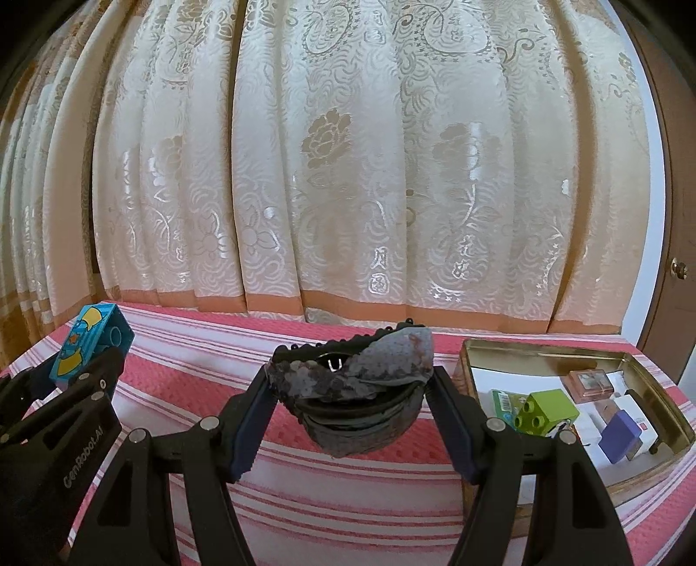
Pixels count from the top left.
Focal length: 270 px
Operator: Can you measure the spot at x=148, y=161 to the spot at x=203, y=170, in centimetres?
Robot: Around 13.9 centimetres.
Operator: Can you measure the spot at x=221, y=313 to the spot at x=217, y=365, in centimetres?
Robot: Around 14.5 centimetres.
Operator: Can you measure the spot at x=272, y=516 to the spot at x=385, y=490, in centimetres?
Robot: Around 8.2 centimetres.
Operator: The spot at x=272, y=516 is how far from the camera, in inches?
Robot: Somewhere near 5.0 inches.
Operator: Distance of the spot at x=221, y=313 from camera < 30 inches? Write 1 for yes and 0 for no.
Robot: 1
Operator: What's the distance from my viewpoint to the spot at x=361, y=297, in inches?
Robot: I'd say 15.0 inches.
